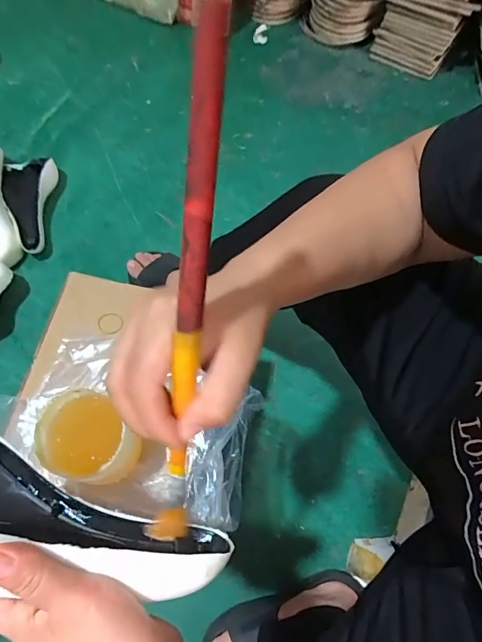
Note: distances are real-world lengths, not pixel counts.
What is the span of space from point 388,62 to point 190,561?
1363 mm

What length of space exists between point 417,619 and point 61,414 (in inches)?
14.62

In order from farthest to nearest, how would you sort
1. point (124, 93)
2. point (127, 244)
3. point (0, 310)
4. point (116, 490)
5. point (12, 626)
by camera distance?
point (124, 93) → point (127, 244) → point (0, 310) → point (116, 490) → point (12, 626)

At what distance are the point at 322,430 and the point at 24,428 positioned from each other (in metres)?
0.509

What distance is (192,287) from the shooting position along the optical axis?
18.1cm

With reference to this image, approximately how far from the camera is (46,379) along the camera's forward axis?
47.8 cm

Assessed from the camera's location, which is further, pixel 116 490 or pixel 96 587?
pixel 116 490

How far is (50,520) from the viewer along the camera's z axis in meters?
0.240

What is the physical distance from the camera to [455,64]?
3.939 ft

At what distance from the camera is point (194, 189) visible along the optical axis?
16.3cm

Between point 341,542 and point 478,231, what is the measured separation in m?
0.559

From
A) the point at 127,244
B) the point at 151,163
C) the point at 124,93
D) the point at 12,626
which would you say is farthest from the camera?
the point at 124,93

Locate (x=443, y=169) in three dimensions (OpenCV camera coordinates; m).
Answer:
(0.133, -0.096, 0.288)

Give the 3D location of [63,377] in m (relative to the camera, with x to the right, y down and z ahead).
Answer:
(-0.232, 0.078, 0.486)

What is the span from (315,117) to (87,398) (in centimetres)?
99.0

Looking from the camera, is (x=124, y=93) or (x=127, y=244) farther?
(x=124, y=93)

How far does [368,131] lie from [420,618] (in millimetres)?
1113

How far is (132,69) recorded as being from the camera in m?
1.158

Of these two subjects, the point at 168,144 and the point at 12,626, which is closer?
the point at 12,626

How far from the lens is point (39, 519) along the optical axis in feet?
0.781

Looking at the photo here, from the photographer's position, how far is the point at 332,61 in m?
1.206

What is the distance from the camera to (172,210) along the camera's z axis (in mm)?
954

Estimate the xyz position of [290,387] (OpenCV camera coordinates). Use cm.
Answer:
(9.4, 13.8, 75.3)
